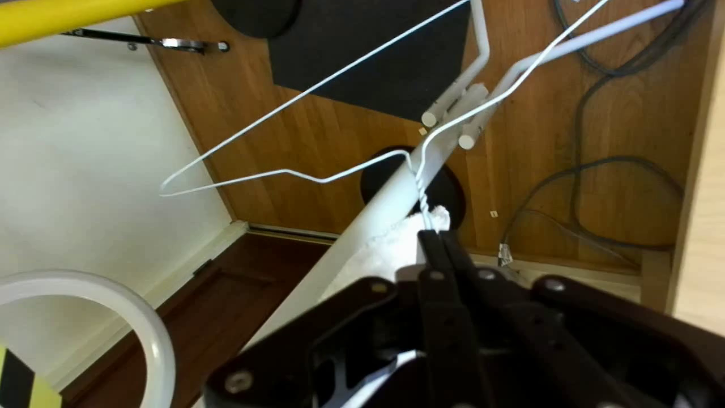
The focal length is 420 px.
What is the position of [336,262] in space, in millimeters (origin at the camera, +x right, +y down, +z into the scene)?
(-25, 47, 356)

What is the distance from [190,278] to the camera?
70.08 inches

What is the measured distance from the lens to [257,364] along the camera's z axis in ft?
0.294

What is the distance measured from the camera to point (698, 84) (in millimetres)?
846

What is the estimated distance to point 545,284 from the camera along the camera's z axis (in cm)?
12.0

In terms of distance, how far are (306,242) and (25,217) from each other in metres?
0.979

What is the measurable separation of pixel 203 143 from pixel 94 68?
0.483m

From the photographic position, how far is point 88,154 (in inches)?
58.12

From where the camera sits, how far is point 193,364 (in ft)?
4.584

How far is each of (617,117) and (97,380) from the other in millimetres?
1752

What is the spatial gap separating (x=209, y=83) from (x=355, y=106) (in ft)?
2.118

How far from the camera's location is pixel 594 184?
1.073 metres

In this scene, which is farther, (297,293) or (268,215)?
(268,215)

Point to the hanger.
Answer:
(422, 195)

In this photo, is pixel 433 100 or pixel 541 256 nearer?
pixel 433 100

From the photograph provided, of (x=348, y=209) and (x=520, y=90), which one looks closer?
(x=520, y=90)

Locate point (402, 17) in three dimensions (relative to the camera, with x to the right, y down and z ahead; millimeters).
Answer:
(96, -489, 1070)

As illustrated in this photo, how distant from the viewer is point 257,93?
1.499 m
